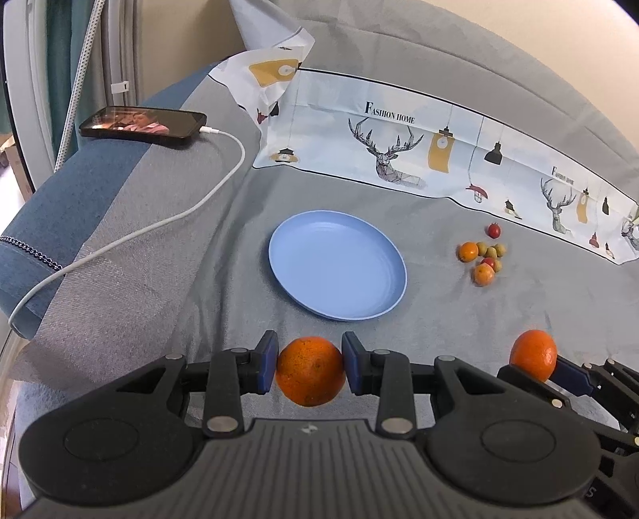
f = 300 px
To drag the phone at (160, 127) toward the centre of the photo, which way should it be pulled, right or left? right
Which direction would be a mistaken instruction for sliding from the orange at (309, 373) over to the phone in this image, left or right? right
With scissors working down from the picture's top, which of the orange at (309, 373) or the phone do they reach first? the phone
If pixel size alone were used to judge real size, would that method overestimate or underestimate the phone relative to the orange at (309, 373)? underestimate
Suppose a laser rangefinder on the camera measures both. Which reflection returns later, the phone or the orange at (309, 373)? the phone
